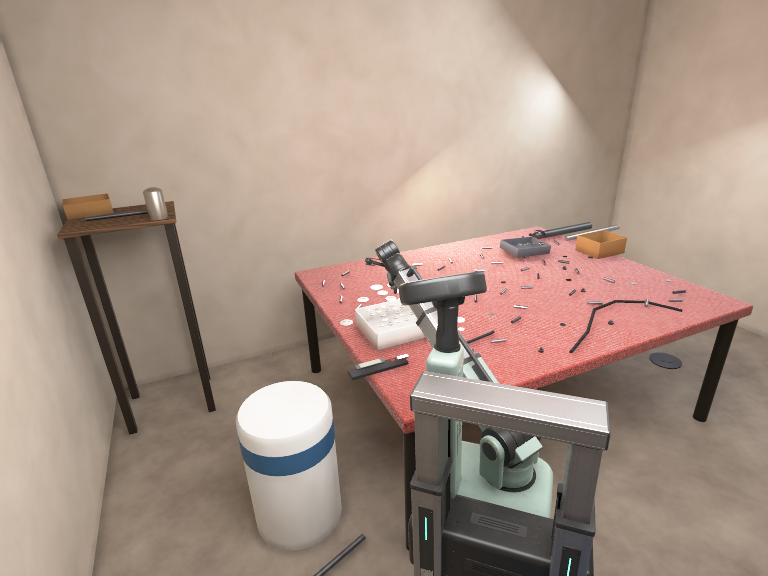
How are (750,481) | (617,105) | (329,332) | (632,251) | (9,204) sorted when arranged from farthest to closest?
1. (632,251)
2. (617,105)
3. (329,332)
4. (750,481)
5. (9,204)

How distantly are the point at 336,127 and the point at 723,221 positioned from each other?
3.05 metres

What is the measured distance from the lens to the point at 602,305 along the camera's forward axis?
7.864 ft

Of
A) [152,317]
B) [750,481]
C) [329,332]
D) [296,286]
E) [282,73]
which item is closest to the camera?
[750,481]

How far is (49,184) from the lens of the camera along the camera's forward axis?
8.455 ft

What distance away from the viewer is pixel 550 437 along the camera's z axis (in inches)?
38.81

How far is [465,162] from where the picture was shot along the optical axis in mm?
3618

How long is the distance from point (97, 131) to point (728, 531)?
3715 mm

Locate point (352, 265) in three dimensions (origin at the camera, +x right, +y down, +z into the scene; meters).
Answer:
(-0.209, -0.150, 3.073)

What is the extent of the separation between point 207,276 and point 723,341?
3091mm

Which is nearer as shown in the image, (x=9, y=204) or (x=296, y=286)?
(x=9, y=204)

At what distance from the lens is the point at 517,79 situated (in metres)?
3.54

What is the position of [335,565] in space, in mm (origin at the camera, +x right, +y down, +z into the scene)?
(-206, 1176, 1959)

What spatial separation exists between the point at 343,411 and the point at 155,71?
224.7 centimetres

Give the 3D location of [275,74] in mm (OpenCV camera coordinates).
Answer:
(-667, -1312, 2841)

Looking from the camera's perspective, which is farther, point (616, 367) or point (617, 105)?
point (617, 105)

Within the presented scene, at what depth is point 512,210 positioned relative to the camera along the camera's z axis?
398.2 centimetres

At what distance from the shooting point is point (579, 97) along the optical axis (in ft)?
12.59

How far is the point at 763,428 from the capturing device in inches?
102.74

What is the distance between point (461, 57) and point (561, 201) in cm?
162.0

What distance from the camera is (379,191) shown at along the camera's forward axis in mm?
3409

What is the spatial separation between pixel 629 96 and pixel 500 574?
4.18m

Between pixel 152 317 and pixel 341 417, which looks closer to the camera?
pixel 341 417
